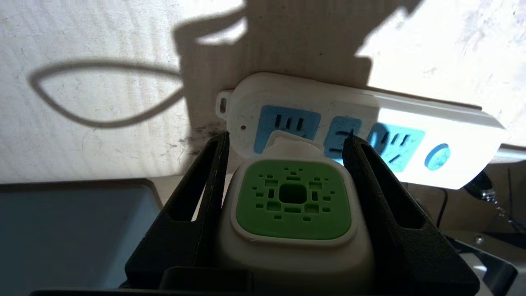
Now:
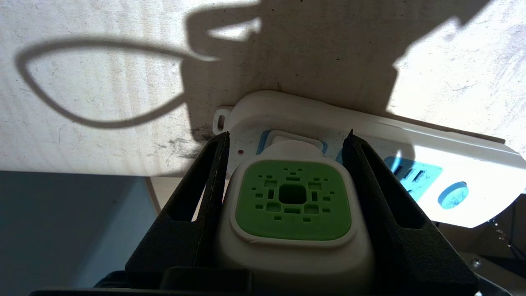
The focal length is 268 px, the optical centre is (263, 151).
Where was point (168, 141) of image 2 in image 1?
[178, 140]
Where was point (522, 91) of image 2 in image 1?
[484, 66]
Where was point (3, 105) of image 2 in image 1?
[34, 120]
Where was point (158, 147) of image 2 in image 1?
[170, 147]
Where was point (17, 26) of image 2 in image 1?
[47, 51]
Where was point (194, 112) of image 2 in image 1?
[200, 111]
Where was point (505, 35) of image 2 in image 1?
[460, 21]
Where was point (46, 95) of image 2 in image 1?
[71, 107]
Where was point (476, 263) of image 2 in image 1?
[479, 239]
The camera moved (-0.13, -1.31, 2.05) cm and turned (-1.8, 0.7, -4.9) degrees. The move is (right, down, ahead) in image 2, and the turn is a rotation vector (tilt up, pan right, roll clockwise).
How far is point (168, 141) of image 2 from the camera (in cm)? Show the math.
Same point in image 1: (178, 140)
Lens distortion: small
Without the rotation = (178, 140) rotated by (1.8, -0.7, 4.9) degrees = (176, 124)
Parallax in y = 124 - 141 = -17 px
Pixels from centre = 124 - 151 = -27 px
Depth = (focal length × move down - pixels from centre × move ahead) / parallax = (268 × (-1.31) - (-27) × 2.05) / (-17) = (-351.08 - (-55.35)) / (-17) = -295.73 / (-17) = 17.4 cm
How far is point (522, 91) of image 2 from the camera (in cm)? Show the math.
Same point in image 1: (484, 66)
Lens distortion: small
Without the rotation = (484, 66) rotated by (1.8, -0.7, 4.9) degrees = (487, 77)
Parallax in x = 487 - 522 = -35 px
Pixels from centre = 487 - 263 = 224 px
Depth = (focal length × move right - pixels from centre × move ahead) / parallax = (268 × (-0.13) - 224 × 2.05) / (-35) = (-34.84 - 459.2) / (-35) = -494.04 / (-35) = 14.1 cm
